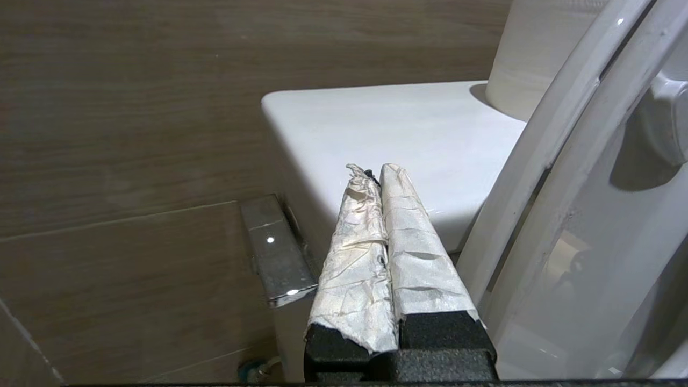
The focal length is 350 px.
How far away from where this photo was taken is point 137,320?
464mm

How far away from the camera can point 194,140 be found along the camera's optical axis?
0.368 m

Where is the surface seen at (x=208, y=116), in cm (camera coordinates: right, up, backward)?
(-14.1, 8.5, -36.2)

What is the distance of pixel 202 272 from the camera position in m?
0.468

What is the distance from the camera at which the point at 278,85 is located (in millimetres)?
378

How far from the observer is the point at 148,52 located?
1.011ft

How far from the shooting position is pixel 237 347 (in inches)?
23.13

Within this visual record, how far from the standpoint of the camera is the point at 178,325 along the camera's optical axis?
0.502 meters

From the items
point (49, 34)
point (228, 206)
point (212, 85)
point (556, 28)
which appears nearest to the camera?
point (556, 28)

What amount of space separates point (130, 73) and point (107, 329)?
1.094ft

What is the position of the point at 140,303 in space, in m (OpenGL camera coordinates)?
(-0.264, -0.135, -0.450)

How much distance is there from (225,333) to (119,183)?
0.308 m

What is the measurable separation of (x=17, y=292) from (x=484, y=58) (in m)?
0.624

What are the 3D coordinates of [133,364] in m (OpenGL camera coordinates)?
(-0.306, -0.239, -0.503)

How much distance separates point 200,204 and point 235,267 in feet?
0.391

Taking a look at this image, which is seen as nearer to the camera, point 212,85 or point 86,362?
point 212,85

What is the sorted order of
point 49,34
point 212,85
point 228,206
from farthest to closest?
point 228,206 → point 212,85 → point 49,34

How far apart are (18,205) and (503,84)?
1.431 ft

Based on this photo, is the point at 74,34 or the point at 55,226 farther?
the point at 55,226

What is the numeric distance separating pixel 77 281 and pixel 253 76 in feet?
0.998

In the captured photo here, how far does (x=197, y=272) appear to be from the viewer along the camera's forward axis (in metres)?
0.464

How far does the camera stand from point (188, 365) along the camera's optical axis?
0.561 m

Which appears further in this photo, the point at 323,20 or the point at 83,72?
the point at 323,20
